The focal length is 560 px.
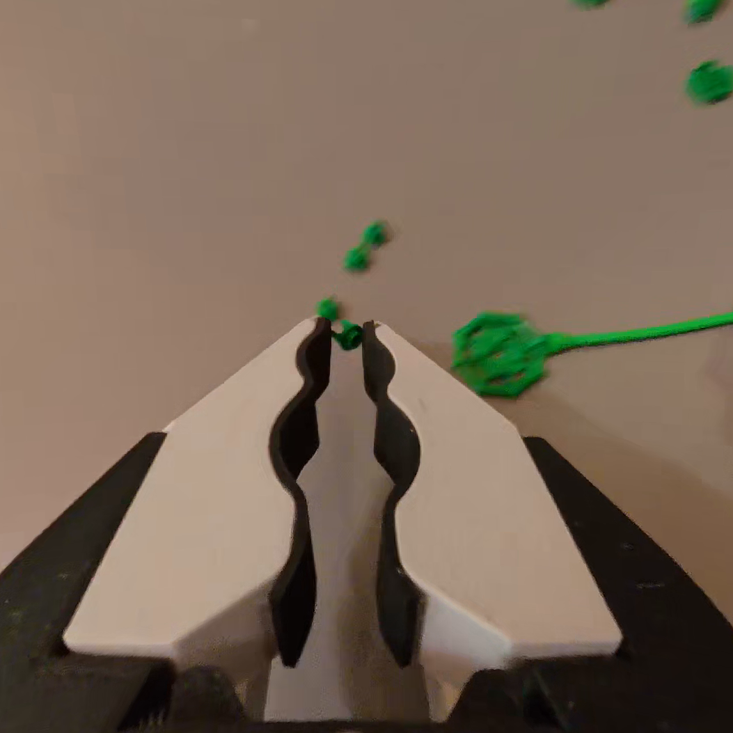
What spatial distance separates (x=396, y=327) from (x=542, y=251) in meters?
0.06

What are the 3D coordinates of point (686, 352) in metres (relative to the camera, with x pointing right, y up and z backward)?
(0.099, 0.004, -0.176)

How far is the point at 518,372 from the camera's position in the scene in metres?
0.17

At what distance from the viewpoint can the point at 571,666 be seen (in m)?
0.06

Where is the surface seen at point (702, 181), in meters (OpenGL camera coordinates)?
(0.117, 0.064, -0.200)

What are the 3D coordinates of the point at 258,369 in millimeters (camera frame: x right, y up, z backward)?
(-22, -1, -113)

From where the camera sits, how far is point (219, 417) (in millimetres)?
99

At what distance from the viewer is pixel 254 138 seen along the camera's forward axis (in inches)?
8.27

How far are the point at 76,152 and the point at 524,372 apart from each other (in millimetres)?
179

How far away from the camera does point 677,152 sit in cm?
20.5

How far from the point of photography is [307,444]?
100 mm

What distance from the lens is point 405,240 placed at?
0.633 feet

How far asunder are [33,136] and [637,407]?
0.764 feet

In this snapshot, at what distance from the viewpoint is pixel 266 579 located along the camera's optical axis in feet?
0.23

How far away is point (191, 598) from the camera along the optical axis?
0.07m
